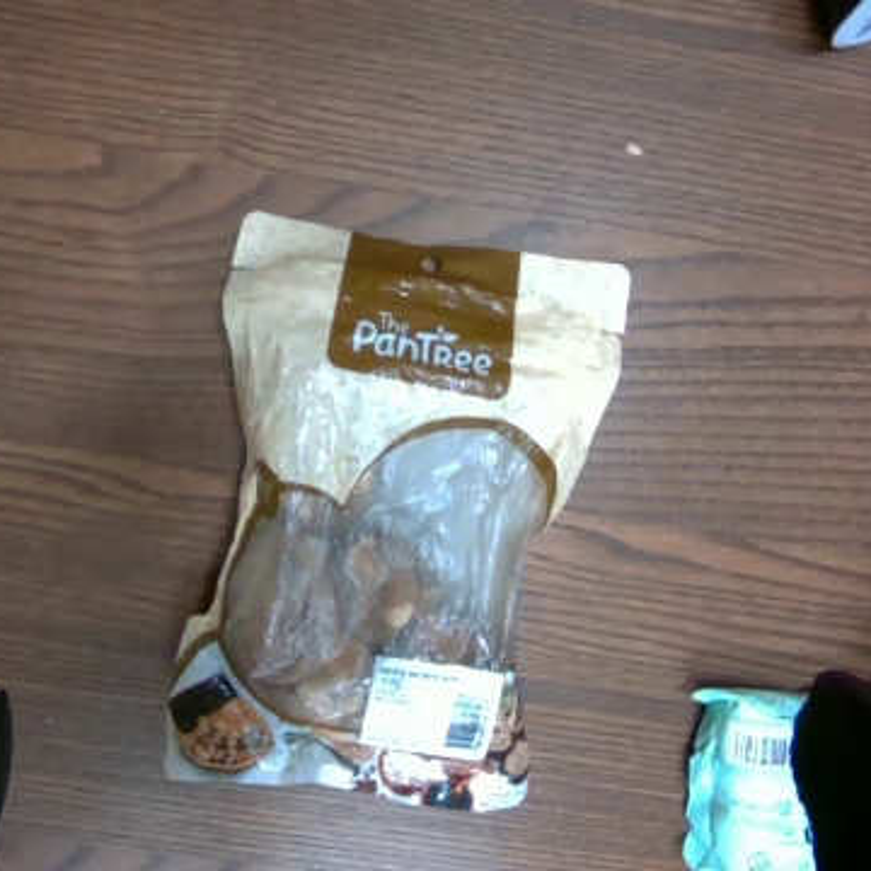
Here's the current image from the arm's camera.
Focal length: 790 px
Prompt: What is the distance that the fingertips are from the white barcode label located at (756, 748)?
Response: 28.4 centimetres

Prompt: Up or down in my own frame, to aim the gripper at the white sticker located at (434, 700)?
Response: down

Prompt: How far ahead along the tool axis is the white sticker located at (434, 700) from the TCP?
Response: 15.1 centimetres

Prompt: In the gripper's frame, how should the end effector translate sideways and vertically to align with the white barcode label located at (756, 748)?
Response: right: 15.2 centimetres and down: 18.0 centimetres

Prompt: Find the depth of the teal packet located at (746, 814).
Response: 31.4 centimetres

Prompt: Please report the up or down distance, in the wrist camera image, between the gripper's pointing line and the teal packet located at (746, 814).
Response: down: 20.2 centimetres

